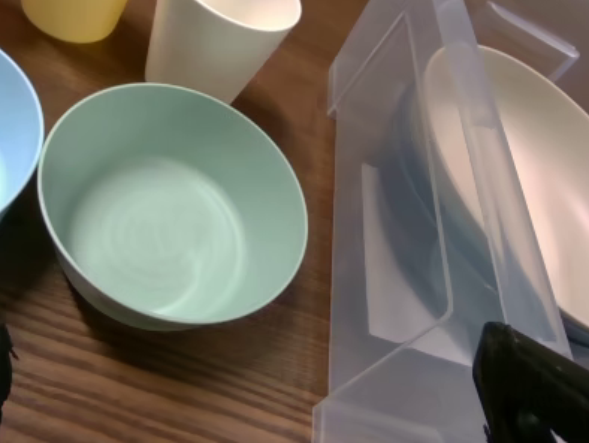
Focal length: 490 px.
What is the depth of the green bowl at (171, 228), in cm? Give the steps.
True span ≈ 11.6 cm
Edges: (132, 85), (212, 323)
Span in the image = √((212 − 132)² + (323 − 85)²) = 251 px
Depth = focal length × true span / span in the image = 490 × 11.6 / 251 = 22.6 cm
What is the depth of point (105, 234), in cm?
22.7
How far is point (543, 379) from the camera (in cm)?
7.4
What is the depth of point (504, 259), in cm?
14.0
